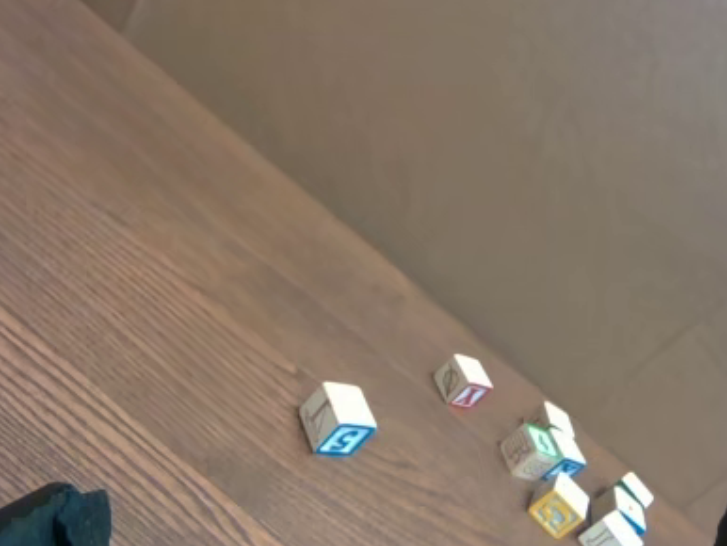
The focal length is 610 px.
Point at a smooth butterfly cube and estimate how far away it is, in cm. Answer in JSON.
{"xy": [562, 499], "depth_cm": 44.4}
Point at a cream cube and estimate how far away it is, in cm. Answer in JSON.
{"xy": [336, 413], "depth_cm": 34.6}
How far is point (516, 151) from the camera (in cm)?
59.1
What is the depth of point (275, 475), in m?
0.325
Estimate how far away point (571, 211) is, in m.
0.594
